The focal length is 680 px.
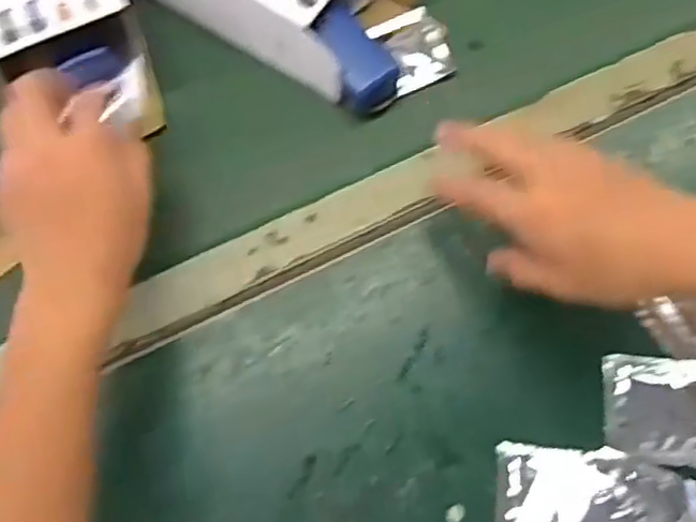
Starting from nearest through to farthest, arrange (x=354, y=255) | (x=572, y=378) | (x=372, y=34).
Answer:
(x=572, y=378) → (x=354, y=255) → (x=372, y=34)

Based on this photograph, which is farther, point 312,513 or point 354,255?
point 354,255

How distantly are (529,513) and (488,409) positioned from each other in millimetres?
62

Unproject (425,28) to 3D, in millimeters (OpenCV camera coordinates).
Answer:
(60, -177, 516)

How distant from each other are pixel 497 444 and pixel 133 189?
264 mm

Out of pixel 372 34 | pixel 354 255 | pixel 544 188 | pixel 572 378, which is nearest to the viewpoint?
pixel 544 188

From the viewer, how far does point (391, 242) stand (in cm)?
44.3

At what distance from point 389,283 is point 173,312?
0.462 feet

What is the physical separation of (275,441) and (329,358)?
0.060 metres

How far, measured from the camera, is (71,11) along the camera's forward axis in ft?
1.590

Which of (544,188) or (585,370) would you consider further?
(585,370)

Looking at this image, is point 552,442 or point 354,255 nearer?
point 552,442

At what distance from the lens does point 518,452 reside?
0.392m

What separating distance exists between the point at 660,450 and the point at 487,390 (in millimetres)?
106

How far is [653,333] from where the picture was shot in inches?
16.28

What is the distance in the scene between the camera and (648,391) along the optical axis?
1.301 ft

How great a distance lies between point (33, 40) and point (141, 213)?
0.536ft

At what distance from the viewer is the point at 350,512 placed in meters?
0.397

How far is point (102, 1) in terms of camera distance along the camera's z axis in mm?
488

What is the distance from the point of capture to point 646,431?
39.1 centimetres

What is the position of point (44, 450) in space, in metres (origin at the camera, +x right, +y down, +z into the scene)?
(-0.137, 0.087, 0.323)

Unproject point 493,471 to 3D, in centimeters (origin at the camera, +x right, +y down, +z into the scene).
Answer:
(8.6, 12.3, 39.1)

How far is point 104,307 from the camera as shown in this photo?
370 mm
